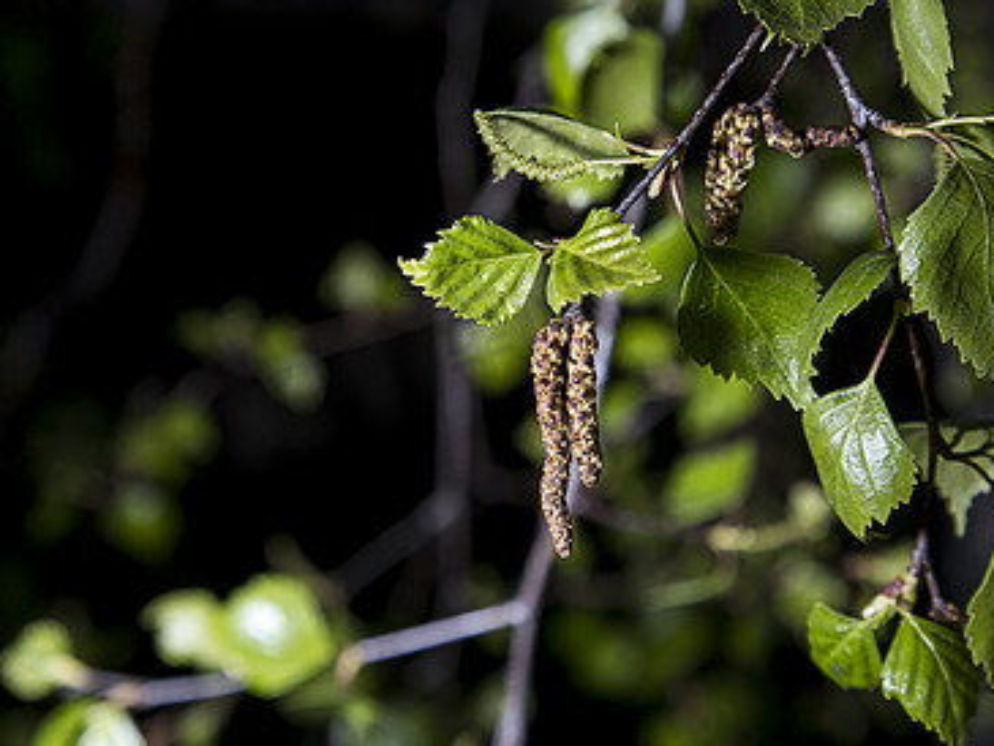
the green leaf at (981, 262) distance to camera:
24 cm
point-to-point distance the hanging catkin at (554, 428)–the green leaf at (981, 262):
7 cm
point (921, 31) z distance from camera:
26 cm
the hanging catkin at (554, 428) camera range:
25 cm
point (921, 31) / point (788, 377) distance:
6 cm
